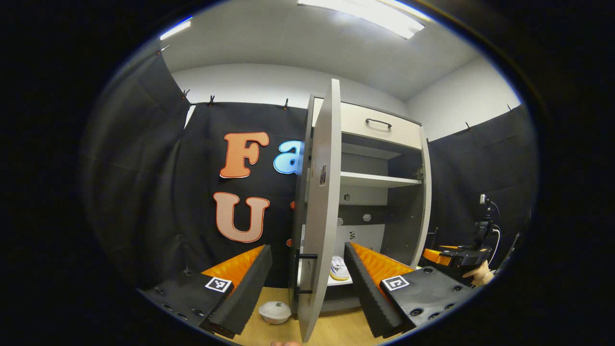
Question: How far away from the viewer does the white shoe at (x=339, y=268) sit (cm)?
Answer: The camera is 44.3 centimetres from the white shoe at (x=339, y=268).

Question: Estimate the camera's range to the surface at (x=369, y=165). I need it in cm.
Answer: Depth: 77.4 centimetres.

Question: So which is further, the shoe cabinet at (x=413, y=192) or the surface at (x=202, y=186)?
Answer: I'd go with the surface at (x=202, y=186).

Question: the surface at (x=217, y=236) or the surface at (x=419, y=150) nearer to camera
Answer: The nearer one is the surface at (x=419, y=150).

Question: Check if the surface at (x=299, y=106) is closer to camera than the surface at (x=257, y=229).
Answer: no

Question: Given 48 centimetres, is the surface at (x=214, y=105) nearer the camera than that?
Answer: no

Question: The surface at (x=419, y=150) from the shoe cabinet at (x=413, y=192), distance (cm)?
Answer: Close to 21.5 centimetres.

